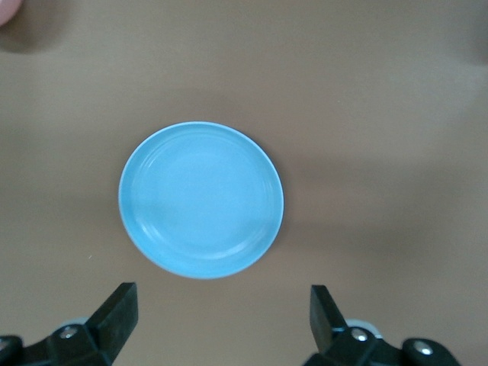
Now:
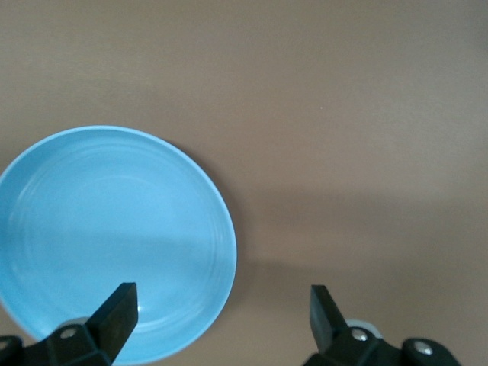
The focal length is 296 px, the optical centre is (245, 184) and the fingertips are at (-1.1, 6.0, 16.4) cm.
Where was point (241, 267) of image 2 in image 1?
[285, 212]
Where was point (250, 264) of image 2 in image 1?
[290, 211]
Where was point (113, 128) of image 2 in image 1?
[200, 123]
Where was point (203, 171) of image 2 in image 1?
[260, 148]
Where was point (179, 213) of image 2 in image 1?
[242, 177]
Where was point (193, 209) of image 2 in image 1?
[252, 174]
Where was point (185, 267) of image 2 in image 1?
[246, 214]
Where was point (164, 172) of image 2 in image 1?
[232, 150]
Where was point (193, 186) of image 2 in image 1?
[252, 158]
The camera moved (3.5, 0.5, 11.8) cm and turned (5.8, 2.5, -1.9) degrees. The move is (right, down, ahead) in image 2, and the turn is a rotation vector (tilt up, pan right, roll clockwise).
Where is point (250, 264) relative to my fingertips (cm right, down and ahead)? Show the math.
Match in image 1: (290, 211)
Lens distortion: small
Without the rotation = (290, 211) rotated by (-5.8, -2.5, 1.9) degrees = (276, 243)
Parallax in x = 276 - 250 = 26 px
Pixels from centre = 276 - 245 = 31 px
Depth = (focal length × move right - pixels from centre × move ahead) / parallax = (296 × 3.5 - 31 × 11.8) / 26 = (1036 - 365.8) / 26 = 670.2 / 26 = 25.8 cm
Right of the camera = (x - centre x) × depth / focal length = (250 - 245) × 25.8 / 296 = 0.4 cm
Down from the camera = (y - centre y) × depth / focal length = (264 - 184) × 25.8 / 296 = 7.0 cm
Offset = (right, down, depth) - fingertips = (0.4, 7.0, 25.8) - (-1.1, 6.0, 16.4) = (1.5, 1.0, 9.4) cm
Between the fingers? no
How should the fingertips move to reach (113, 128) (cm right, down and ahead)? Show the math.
Match in image 1: (200, 123)
Lens distortion: small
Without the rotation = (200, 123) rotated by (-5.8, -2.5, 1.9) degrees = (189, 152)
Parallax in x = 189 - 113 = 76 px
Pixels from centre = 189 - 245 = -56 px
Depth = (focal length × move right - pixels from centre × move ahead) / parallax = (296 × 3.5 - (-56) × 11.8) / 76 = (1036 - (-660.8)) / 76 = 1696.8 / 76 = 22.3 cm
Right of the camera = (x - centre x) × depth / focal length = (113 - 245) × 22.3 / 296 = -9.9 cm
Down from the camera = (y - centre y) × depth / focal length = (128 - 184) × 22.3 / 296 = -4.2 cm
Offset = (right, down, depth) - fingertips = (-9.9, -4.2, 22.3) - (-1.1, 6.0, 16.4) = (-8.8, -10.2, 5.9) cm
Between the fingers? no
